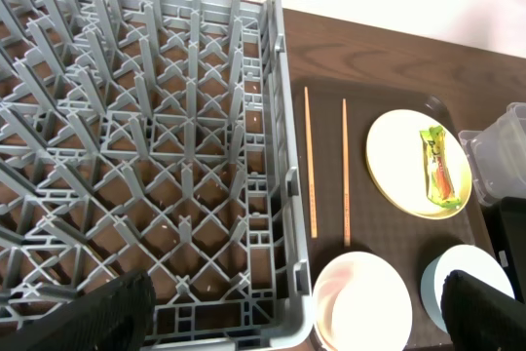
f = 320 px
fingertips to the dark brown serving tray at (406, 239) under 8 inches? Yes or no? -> No
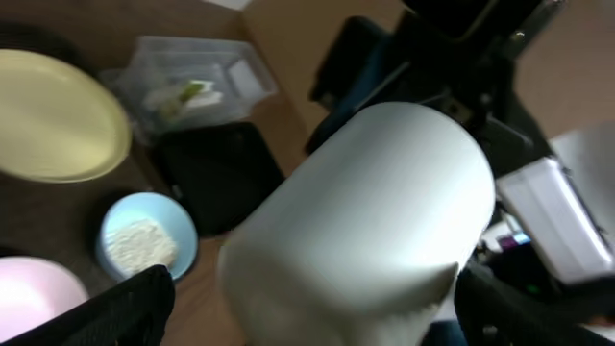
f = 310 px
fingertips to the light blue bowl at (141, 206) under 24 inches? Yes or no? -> Yes
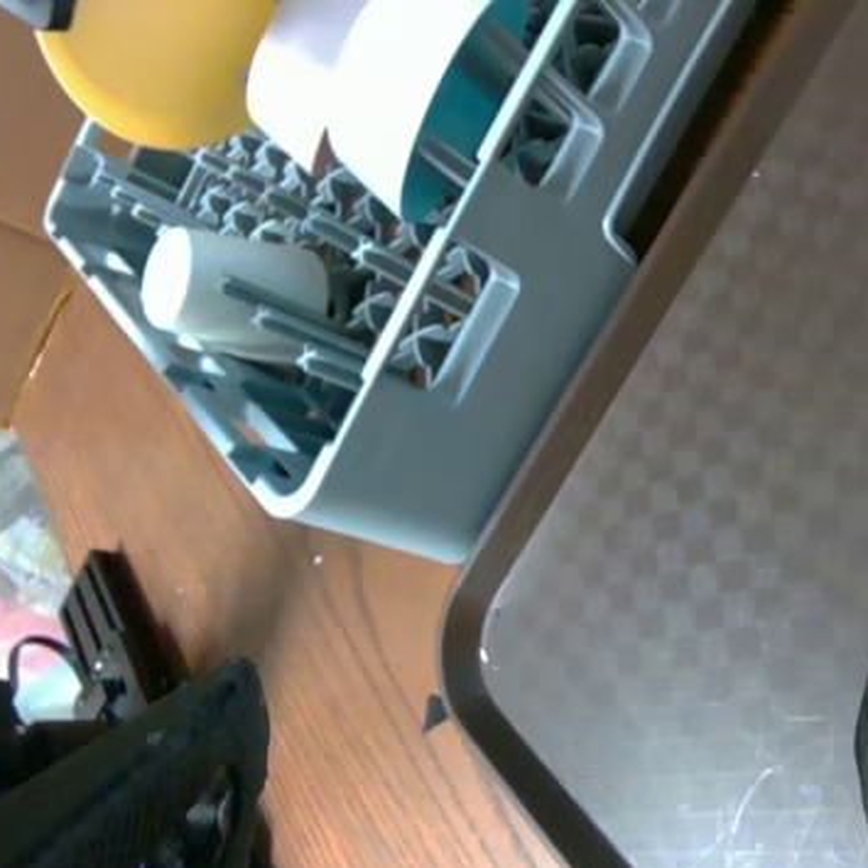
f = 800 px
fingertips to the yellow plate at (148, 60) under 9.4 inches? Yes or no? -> No
